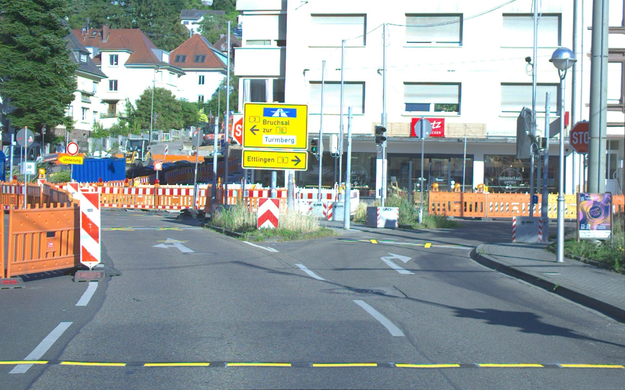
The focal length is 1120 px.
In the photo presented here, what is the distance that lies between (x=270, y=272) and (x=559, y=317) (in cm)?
647

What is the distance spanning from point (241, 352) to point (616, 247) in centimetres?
1320

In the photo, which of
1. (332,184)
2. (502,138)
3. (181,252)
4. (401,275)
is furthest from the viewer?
(332,184)

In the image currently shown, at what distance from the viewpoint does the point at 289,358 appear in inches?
369

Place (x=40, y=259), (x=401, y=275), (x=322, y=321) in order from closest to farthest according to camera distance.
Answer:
(x=322, y=321)
(x=40, y=259)
(x=401, y=275)

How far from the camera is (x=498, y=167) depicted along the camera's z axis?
5261 centimetres

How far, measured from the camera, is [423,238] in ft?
92.1

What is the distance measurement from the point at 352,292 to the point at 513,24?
35167 mm

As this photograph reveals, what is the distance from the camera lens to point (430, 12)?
160 ft

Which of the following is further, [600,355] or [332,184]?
[332,184]

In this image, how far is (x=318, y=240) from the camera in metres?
26.8

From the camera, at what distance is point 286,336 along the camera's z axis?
421 inches

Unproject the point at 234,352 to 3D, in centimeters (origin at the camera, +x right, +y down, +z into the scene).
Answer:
(-66, 139, 965)

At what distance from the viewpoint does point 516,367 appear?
9.18 meters

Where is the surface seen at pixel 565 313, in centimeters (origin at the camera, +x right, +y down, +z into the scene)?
(298, 142, 1301)

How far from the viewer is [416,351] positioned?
1007 centimetres

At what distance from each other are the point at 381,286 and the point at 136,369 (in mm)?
7435

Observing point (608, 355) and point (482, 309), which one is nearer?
point (608, 355)

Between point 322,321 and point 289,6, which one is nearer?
point 322,321

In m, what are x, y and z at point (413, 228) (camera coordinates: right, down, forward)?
(2.99, 1.08, 32.41)

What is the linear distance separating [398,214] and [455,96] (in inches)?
672

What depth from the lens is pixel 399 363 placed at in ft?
30.6

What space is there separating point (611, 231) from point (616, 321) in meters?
9.22
